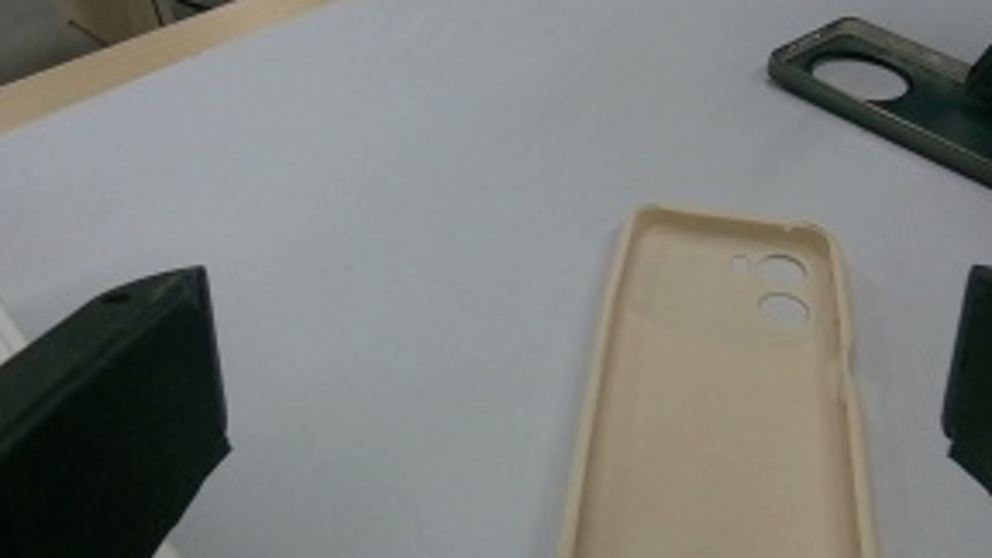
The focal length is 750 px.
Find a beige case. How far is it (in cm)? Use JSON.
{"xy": [718, 556], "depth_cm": 20.5}
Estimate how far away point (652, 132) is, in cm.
36.9
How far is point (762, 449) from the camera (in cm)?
23.2
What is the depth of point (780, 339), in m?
0.266
